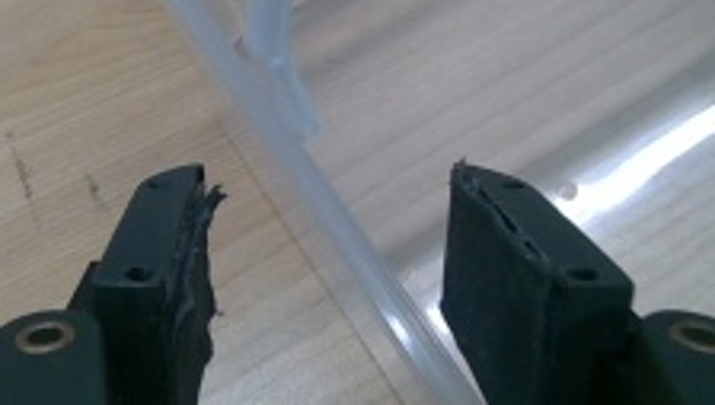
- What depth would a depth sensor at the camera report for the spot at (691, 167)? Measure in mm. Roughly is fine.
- Roughly 215 mm.
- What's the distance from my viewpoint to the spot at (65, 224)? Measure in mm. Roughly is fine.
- Roughly 214 mm.
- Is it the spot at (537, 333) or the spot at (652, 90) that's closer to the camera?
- The spot at (537, 333).
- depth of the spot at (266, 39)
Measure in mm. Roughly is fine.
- Roughly 238 mm.
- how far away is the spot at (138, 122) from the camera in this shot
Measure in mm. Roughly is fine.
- Roughly 229 mm.
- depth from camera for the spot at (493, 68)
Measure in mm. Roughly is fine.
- Roughly 233 mm.
